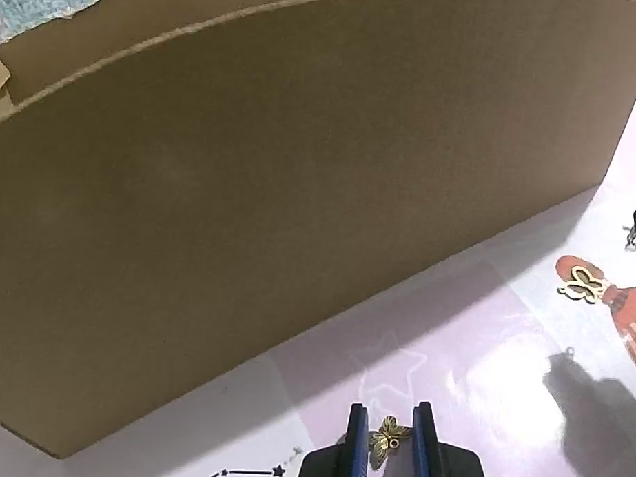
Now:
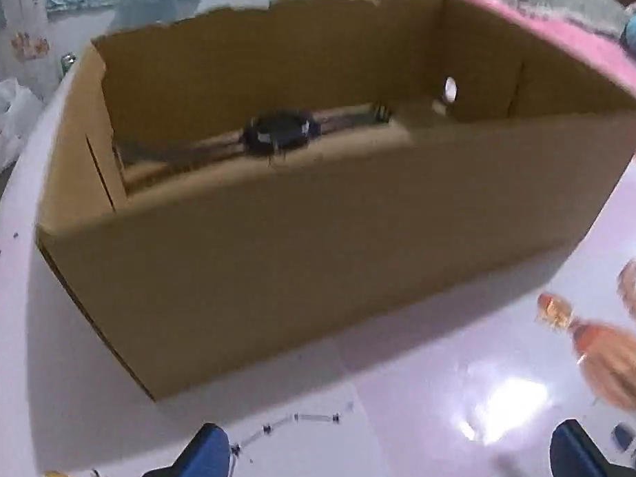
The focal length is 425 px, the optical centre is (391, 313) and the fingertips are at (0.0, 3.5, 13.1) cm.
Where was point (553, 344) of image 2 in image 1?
[586, 324]
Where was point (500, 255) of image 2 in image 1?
[497, 212]
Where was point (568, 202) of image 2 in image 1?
[575, 128]
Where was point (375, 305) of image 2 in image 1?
[324, 301]
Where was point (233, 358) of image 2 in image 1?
[136, 398]
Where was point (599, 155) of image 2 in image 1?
[608, 57]
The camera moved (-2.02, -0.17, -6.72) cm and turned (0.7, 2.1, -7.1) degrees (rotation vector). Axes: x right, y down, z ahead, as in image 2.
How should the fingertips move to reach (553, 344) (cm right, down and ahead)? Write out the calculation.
Same point in image 1: (586, 324)
Lens distortion: too large to triangulate
Estimated depth ~ 22.8 cm
Right of the camera ~ 9.2 cm
Down from the camera ~ 1.7 cm
Offset = (right, down, depth) - fingertips = (9.2, 1.7, 22.8) - (0.0, 3.5, 13.1) = (9.2, -1.8, 9.7) cm
Between the fingers? no
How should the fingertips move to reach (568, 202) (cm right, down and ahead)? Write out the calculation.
Same point in image 1: (575, 128)
Lens distortion: too large to triangulate
Estimated depth ~ 22.4 cm
Right of the camera ~ 10.2 cm
Down from the camera ~ -6.4 cm
Offset = (right, down, depth) - fingertips = (10.2, -6.4, 22.4) - (0.0, 3.5, 13.1) = (10.2, -9.9, 9.3) cm
Between the fingers? no
